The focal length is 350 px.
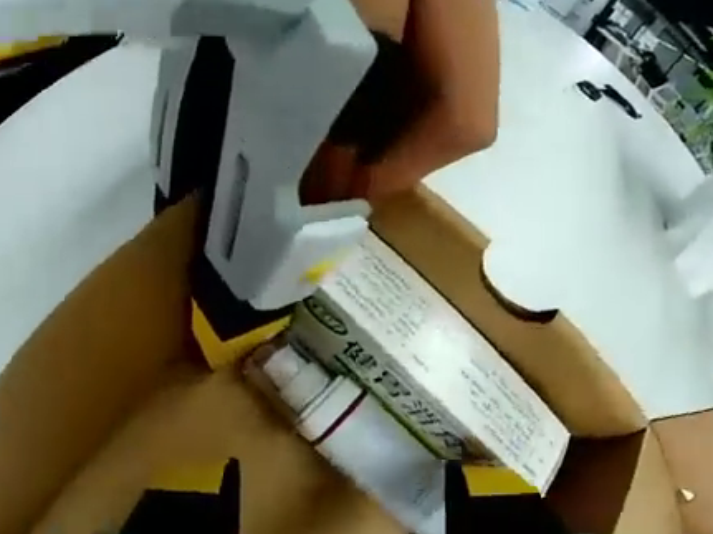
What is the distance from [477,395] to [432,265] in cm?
4.3

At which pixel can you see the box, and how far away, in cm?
(55, 433), 6.9 cm

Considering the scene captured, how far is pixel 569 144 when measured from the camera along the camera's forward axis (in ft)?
1.109

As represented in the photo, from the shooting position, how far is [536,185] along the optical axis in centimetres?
26.8

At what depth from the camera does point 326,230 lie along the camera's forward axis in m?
0.066

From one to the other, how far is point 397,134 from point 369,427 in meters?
0.101

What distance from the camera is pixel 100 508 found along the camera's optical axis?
0.093m

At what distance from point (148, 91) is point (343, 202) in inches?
9.56

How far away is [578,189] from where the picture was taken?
29.5 cm

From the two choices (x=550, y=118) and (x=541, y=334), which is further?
(x=550, y=118)

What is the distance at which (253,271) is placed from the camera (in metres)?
0.070

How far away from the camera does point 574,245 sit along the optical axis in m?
0.250

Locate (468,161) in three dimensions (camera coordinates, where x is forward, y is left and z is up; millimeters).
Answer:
(253, -87, 83)

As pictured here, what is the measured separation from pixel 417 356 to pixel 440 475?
5.9cm

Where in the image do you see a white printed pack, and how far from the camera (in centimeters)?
[435,367], 9.9 centimeters

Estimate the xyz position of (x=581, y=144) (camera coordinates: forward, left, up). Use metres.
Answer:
(0.354, -0.284, 0.162)

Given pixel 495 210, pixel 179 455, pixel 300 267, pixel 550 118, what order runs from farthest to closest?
pixel 550 118
pixel 495 210
pixel 179 455
pixel 300 267

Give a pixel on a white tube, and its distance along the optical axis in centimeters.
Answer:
[330, 409], 11.9 centimeters

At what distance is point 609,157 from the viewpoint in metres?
0.376

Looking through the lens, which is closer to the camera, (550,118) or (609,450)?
(609,450)
